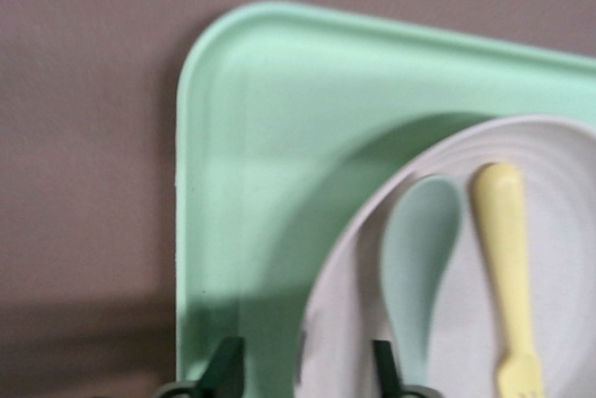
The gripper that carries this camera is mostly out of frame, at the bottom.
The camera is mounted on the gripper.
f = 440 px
Q: What is the current distance between the fingertips and the tray @ x=306, y=102?
A: About 10.3 cm.
Q: What is the current distance between the fingertips and the grey-green spoon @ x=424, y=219?
A: About 7.8 cm.
Q: What is the current distance between the fingertips and the fork?
A: About 11.2 cm.
Q: What is the current distance between the fingertips and the plate @ x=587, y=208?
A: About 16.2 cm.
